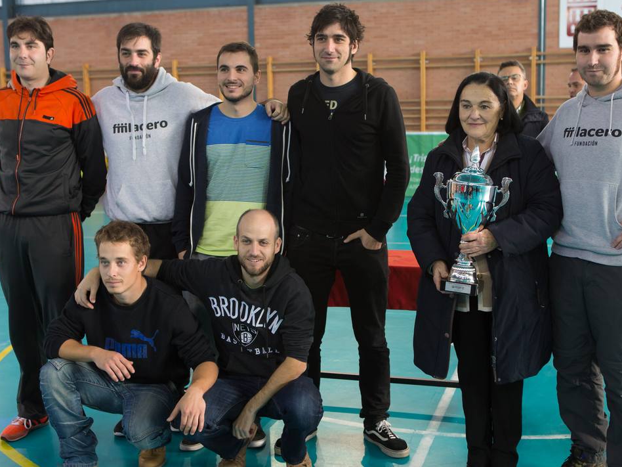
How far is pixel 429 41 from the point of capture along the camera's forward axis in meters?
16.3

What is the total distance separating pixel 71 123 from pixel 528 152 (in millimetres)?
2206

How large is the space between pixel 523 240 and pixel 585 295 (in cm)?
35

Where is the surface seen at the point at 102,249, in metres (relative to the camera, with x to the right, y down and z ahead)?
(-0.91, 0.07, 3.19)

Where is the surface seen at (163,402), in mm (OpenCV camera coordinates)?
(-665, 766, 3276)

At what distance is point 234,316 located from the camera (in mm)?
3298

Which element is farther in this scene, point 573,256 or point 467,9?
point 467,9

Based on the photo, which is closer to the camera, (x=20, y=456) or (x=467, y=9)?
(x=20, y=456)

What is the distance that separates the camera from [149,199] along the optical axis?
363 cm

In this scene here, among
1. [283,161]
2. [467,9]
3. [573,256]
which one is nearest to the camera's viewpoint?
[573,256]

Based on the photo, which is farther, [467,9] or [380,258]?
[467,9]

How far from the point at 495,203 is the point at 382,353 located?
1.02 meters

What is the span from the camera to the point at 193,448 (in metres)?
3.61

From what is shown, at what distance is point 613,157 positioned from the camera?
9.17 ft

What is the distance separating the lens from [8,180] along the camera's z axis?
3.62 metres

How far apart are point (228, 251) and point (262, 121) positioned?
0.65 meters

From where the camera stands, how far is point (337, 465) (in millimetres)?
3377

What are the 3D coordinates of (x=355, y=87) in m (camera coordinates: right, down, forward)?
(0.21, -0.68, 3.39)

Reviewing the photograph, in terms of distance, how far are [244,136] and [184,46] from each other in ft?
48.9

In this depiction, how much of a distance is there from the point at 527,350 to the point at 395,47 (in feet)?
47.2

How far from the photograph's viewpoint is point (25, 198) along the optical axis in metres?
3.59

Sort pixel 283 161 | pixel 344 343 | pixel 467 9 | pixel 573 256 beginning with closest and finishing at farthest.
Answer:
pixel 573 256 < pixel 283 161 < pixel 344 343 < pixel 467 9

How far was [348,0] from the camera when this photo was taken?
16.5 m
